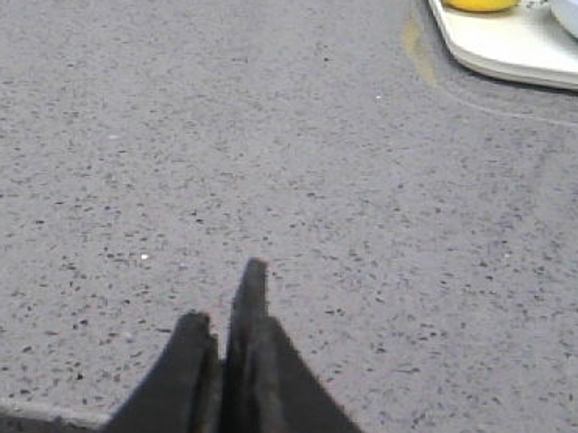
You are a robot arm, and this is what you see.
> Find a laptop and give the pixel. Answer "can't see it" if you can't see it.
can't see it
> Is a grey stone counter in the frame? Reply YES or NO.
YES
